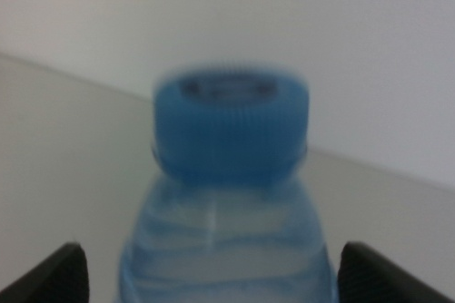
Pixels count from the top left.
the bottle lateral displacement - 15 millimetres right
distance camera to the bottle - 260 millimetres
